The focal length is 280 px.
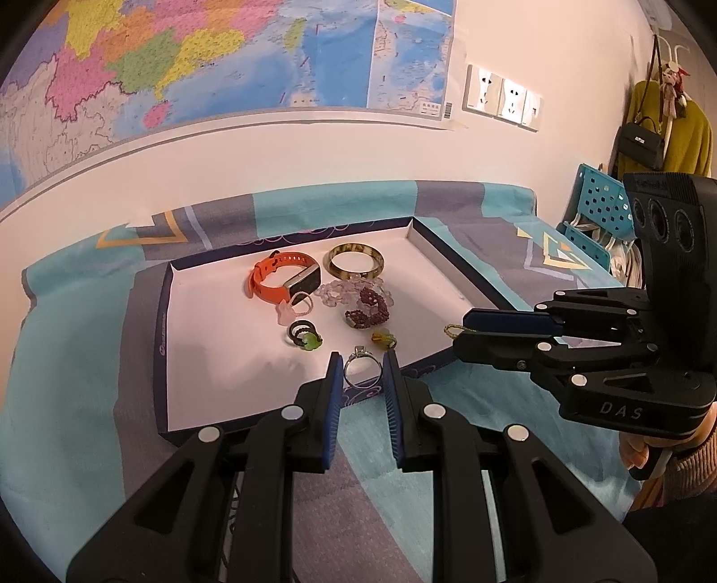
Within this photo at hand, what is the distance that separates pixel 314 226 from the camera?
1.239ft

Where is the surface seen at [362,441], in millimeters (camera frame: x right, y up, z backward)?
(1, -101, -163)

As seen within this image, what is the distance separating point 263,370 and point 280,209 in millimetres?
228

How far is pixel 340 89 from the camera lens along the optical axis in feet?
0.95

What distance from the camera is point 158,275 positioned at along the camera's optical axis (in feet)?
0.84

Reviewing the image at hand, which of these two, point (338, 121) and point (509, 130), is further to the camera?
point (509, 130)

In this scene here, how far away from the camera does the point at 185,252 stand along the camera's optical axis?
0.32m

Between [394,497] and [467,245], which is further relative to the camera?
[467,245]

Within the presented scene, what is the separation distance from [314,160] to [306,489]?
0.37 meters

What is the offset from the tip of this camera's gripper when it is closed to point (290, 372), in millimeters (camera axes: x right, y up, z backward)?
(-52, -28, -65)

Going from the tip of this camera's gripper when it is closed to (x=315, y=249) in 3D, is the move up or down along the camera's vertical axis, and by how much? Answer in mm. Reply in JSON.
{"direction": "up", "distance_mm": 80}

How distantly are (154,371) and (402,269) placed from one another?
0.26 metres

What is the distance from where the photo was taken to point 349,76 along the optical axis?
0.925 feet

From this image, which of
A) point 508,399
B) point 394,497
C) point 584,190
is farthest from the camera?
point 584,190

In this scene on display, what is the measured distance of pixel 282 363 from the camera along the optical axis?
0.656ft

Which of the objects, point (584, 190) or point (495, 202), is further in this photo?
point (584, 190)

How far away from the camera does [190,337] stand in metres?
0.20

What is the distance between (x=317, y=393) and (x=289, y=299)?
0.15 metres

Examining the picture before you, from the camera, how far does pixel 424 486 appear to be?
0.14 meters

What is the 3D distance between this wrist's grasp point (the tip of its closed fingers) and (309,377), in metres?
0.08

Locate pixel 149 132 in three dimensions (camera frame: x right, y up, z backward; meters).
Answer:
(-0.254, 0.188, -0.217)

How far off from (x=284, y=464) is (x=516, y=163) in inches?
25.98

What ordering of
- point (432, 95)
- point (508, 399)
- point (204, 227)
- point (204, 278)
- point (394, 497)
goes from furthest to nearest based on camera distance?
point (432, 95) → point (204, 227) → point (204, 278) → point (508, 399) → point (394, 497)

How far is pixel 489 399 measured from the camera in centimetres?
19.1

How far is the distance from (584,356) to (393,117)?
0.38 meters

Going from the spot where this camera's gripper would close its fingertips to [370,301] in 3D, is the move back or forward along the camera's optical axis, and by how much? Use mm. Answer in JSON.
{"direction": "forward", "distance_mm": 110}

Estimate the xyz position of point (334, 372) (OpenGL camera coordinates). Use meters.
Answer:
(-0.010, -0.033, -0.104)
